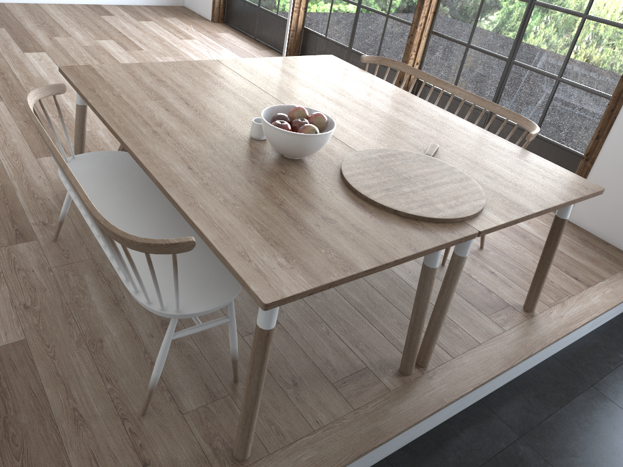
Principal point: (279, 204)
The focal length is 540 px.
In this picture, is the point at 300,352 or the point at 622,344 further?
the point at 622,344

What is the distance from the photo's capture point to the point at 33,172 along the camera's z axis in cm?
331

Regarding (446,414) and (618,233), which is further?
(618,233)

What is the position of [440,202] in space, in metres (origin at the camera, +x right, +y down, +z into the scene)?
(0.62, -0.01, 2.07)

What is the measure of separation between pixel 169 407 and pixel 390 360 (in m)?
0.98

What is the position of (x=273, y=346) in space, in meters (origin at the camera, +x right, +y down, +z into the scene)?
(-0.03, 0.62, 2.35)

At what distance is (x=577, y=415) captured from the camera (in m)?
2.45

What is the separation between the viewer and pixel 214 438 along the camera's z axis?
193 centimetres

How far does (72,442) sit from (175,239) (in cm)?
87

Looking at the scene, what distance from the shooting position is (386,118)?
112 inches

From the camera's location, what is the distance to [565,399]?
2516 millimetres

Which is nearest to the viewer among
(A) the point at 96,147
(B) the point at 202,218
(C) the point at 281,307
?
(B) the point at 202,218

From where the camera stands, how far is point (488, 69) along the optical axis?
14.0 ft

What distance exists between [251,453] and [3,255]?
5.14ft

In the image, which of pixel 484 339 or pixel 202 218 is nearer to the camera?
pixel 202 218

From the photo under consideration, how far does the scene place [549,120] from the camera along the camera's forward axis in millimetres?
3928

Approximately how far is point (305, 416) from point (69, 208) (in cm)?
180

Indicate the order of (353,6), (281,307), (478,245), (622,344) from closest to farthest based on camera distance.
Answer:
(281,307) < (622,344) < (478,245) < (353,6)

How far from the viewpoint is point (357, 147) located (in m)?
2.47

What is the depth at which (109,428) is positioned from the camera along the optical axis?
190cm

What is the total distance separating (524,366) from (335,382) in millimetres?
1007

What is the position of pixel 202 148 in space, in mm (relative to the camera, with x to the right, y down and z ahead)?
(-322, -232, 2223)

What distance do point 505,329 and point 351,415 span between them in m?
1.04
